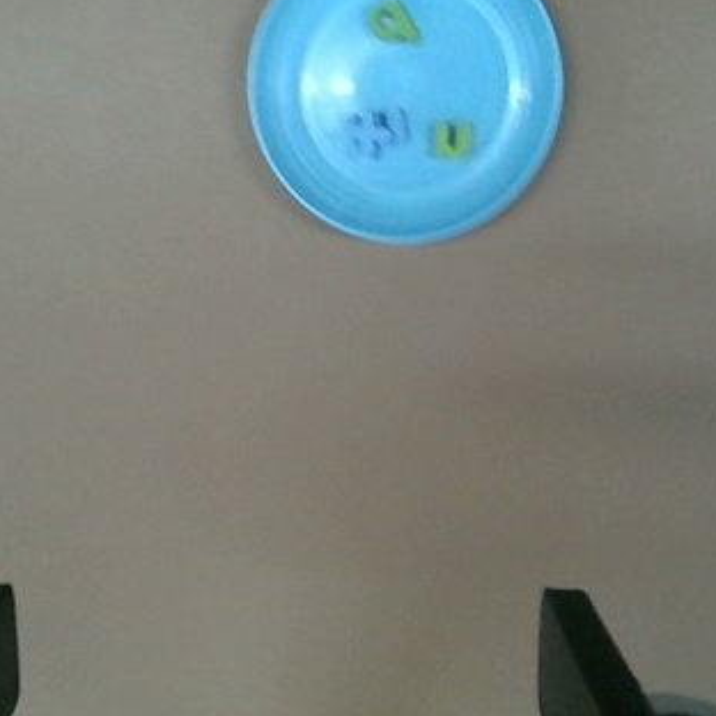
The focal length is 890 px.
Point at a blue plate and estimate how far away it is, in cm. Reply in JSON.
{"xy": [405, 53], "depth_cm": 58.5}
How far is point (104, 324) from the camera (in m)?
0.63
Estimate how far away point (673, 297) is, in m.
0.60
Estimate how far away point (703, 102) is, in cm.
58.1
